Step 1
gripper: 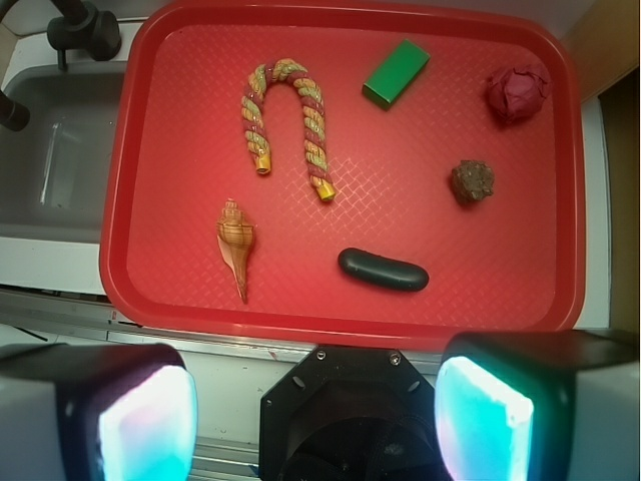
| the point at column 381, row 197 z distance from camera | 0.28 m |
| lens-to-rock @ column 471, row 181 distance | 0.26 m |
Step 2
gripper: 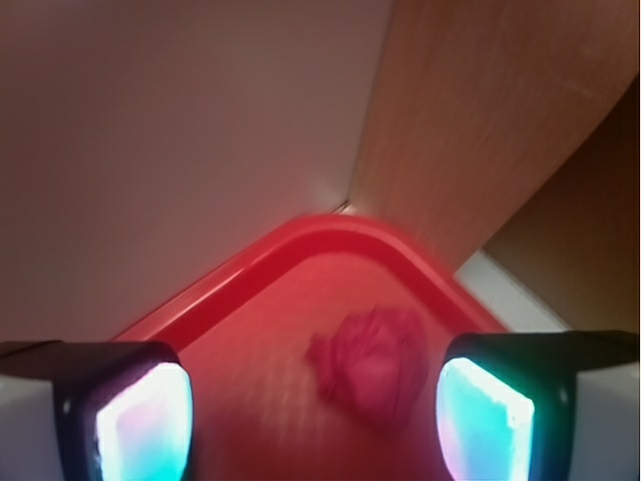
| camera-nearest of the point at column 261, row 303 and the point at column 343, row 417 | the point at column 343, row 417 |
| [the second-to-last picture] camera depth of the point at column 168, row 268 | 0.28 m |
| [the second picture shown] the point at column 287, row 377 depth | 0.15 m |
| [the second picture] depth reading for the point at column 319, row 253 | 0.18 m |
